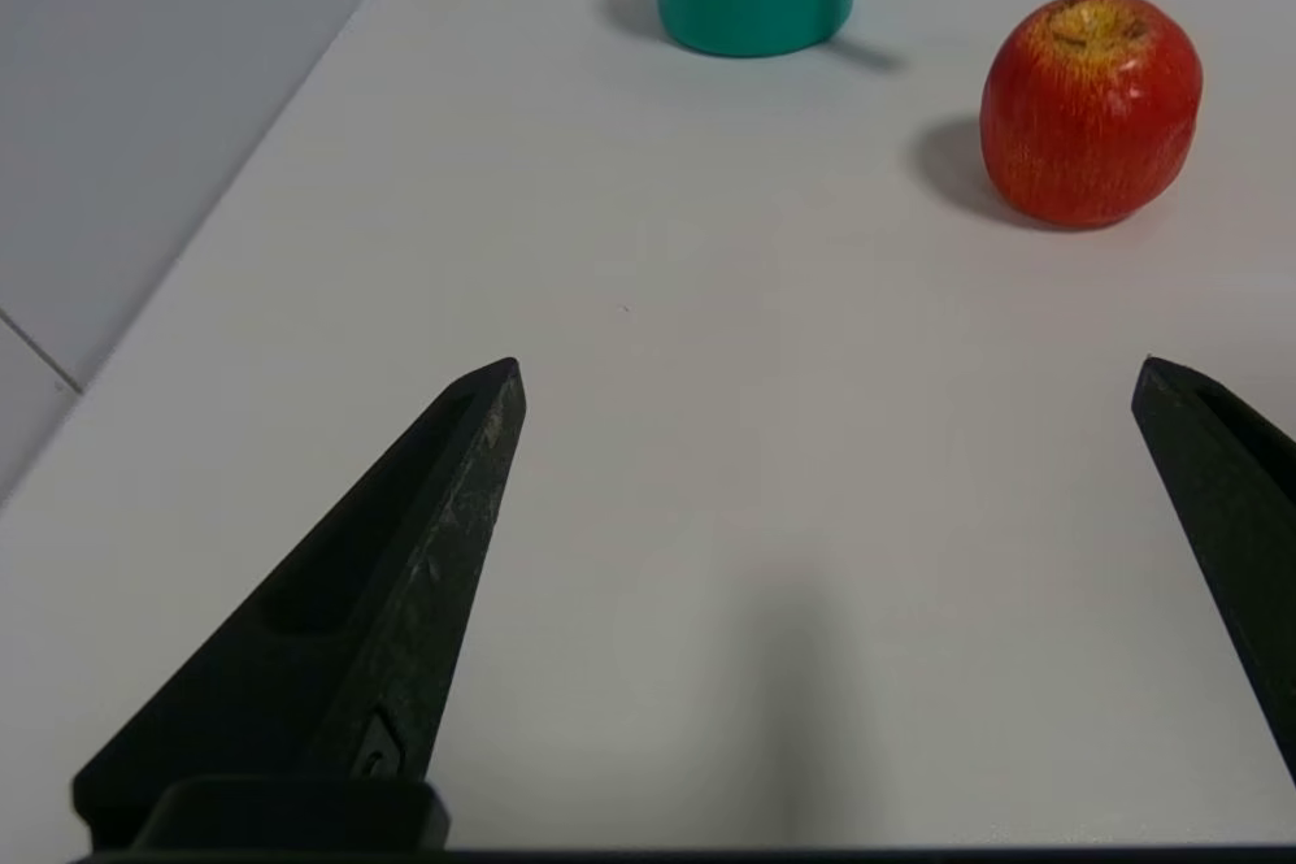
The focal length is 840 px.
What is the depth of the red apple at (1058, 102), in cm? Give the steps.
Physical span ≈ 7.4 cm
Endpoints: (984, 88), (1193, 129)
Span in the image = √((1193 − 984)² + (129 − 88)²) = 213 px
Distance = focal length × physical span ÷ span in the image = 840 × 7.4 ÷ 213 = 29.2 cm
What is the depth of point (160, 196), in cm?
35.1
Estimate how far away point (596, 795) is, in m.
0.205
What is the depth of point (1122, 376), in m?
0.279
